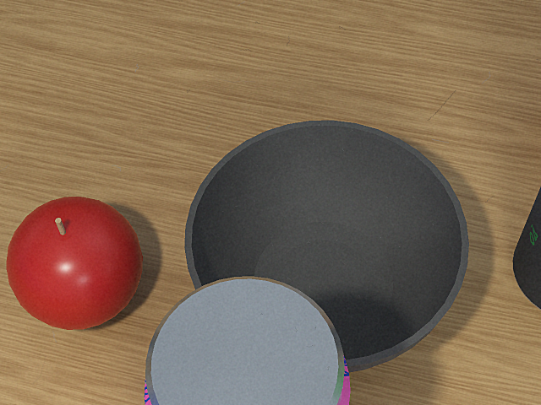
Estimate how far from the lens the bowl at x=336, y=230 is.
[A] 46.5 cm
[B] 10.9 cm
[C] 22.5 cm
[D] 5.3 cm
[A]
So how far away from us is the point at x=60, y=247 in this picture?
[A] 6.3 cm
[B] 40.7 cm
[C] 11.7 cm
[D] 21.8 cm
[B]
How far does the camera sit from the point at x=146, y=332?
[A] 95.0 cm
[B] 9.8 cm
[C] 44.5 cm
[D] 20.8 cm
[C]
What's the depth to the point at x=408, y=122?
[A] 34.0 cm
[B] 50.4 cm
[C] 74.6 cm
[B]
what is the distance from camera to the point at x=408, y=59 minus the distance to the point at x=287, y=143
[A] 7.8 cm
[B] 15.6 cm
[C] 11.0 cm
[A]
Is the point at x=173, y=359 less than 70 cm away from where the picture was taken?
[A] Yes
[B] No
[A]
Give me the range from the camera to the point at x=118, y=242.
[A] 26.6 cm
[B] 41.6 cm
[B]
